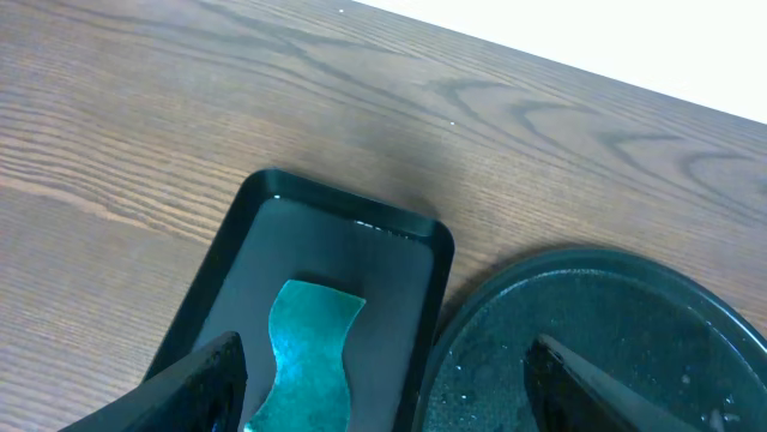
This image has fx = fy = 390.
Query: What's the offset between my fingertips and the green sponge, per axis of my own frame? Roughly is fine. Reply in plain English.
Result: Travel 2 inches to the left, 7 inches down and 5 inches forward.
Query: quick check: the small rectangular black tray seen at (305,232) left or right of the tool tip
Reply in plain English.
Result: The small rectangular black tray? left.
Query: How far in front of the tool tip does the small rectangular black tray sit along the gripper's axis, ignoring sideways offset? Roughly is fine. Reply in plain English.
Result: About 10 inches, forward only.
